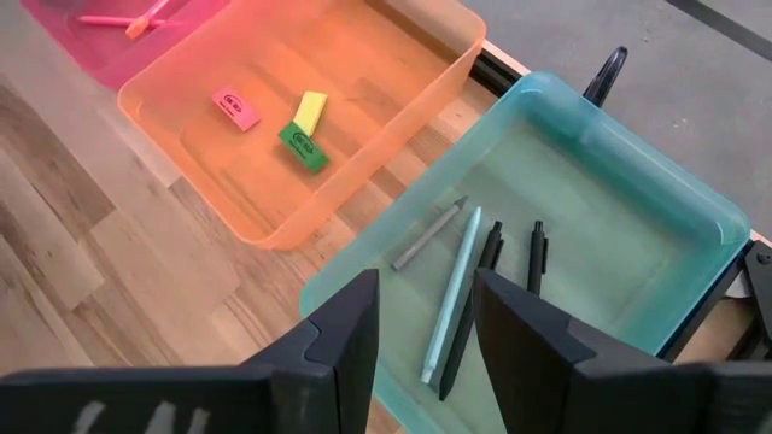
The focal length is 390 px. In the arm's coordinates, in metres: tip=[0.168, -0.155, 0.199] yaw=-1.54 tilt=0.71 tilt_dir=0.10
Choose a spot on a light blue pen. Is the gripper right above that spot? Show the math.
Light blue pen: pixel (451, 308)
Going straight down, the gripper lands at: (425, 332)
Gap right in the picture ≈ 0.022 m
Gap up in the picture ≈ 0.018 m
Picture right, in the arm's axes = (cos(yaw), sin(yaw)) = (cos(-1.54), sin(-1.54)) = (0.031, -1.000)
Picture up, in the arm's axes = (-sin(yaw), cos(yaw)) = (1.000, 0.031)
Move = gap right * picture right + gap up * picture up = 0.022 * (0.031, -1.000) + 0.018 * (1.000, 0.031) = (0.019, -0.021) m
New position = tip + move = (0.168, -0.155) + (0.019, -0.021) = (0.187, -0.176) m
Length of the move = sqrt(0.019^2 + (-0.021)^2) = 0.028 m
Lined up (within 0.02 m)? 0.028 >= 0.02, so no
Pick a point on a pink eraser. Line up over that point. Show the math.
Pink eraser: pixel (226, 98)
Going straight down, the gripper lands at: (425, 332)
Gap right in the picture ≈ -0.184 m
Gap up in the picture ≈ 0.215 m
Picture right, in the arm's axes = (cos(yaw), sin(yaw)) = (cos(-1.54), sin(-1.54)) = (0.031, -1.000)
Picture up, in the arm's axes = (-sin(yaw), cos(yaw)) = (1.000, 0.031)
Move = gap right * picture right + gap up * picture up = -0.184 * (0.031, -1.000) + 0.215 * (1.000, 0.031) = (0.209, 0.191) m
New position = tip + move = (0.168, -0.155) + (0.209, 0.191) = (0.377, 0.036) m
Length of the move = sqrt(0.209^2 + 0.191^2) = 0.283 m
Lined up to begin with (within 0.02 m)? 0.283 >= 0.02, so no
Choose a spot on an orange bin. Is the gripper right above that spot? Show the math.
Orange bin: pixel (381, 53)
Going straight down, the gripper lands at: (425, 332)
Gap right in the picture ≈ -0.036 m
Gap up in the picture ≈ 0.266 m
Picture right, in the arm's axes = (cos(yaw), sin(yaw)) = (cos(-1.54), sin(-1.54)) = (0.031, -1.000)
Picture up, in the arm's axes = (-sin(yaw), cos(yaw)) = (1.000, 0.031)
Move = gap right * picture right + gap up * picture up = -0.036 * (0.031, -1.000) + 0.266 * (1.000, 0.031) = (0.265, 0.044) m
New position = tip + move = (0.168, -0.155) + (0.265, 0.044) = (0.433, -0.111) m
Length of the move = sqrt(0.265^2 + 0.044^2) = 0.269 m
Lined up (within 0.02 m)? 0.269 >= 0.02, so no
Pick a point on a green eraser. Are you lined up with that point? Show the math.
Green eraser: pixel (298, 142)
Going straight down, the gripper lands at: (425, 332)
Gap right in the picture ≈ -0.108 m
Gap up in the picture ≈ 0.161 m
Picture right, in the arm's axes = (cos(yaw), sin(yaw)) = (cos(-1.54), sin(-1.54)) = (0.031, -1.000)
Picture up, in the arm's axes = (-sin(yaw), cos(yaw)) = (1.000, 0.031)
Move = gap right * picture right + gap up * picture up = -0.108 * (0.031, -1.000) + 0.161 * (1.000, 0.031) = (0.158, 0.113) m
New position = tip + move = (0.168, -0.155) + (0.158, 0.113) = (0.326, -0.042) m
Length of the move = sqrt(0.158^2 + 0.113^2) = 0.194 m
Lined up (within 0.02 m)? 0.194 >= 0.02, so no
